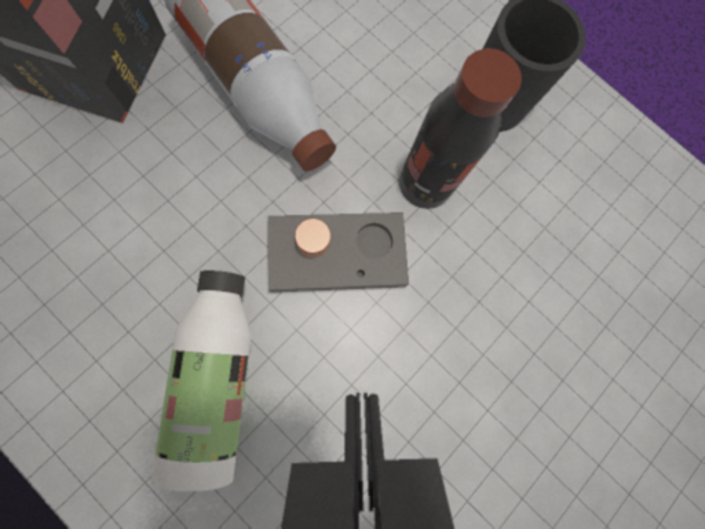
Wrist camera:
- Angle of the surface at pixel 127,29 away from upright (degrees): 0 degrees
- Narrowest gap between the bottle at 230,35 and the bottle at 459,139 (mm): 52 mm
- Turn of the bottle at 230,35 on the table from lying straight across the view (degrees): 55 degrees
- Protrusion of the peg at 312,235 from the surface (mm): 18 mm
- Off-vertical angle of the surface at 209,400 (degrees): 69 degrees
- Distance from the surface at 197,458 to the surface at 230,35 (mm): 272 mm
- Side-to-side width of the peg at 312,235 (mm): 23 mm
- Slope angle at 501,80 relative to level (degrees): 0 degrees
